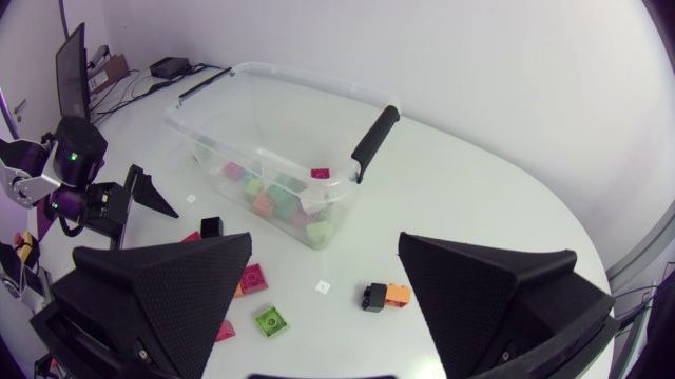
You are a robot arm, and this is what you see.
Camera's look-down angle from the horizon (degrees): 50
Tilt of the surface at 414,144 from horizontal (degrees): 0
